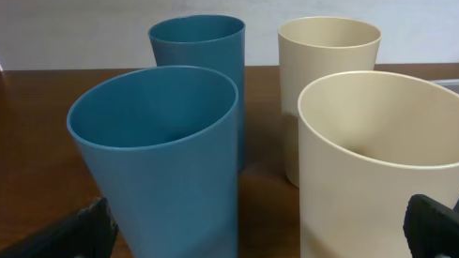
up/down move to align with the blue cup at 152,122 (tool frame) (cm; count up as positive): -3
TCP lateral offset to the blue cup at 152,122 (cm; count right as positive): -7
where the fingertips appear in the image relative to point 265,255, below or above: above
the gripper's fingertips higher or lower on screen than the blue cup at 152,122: lower
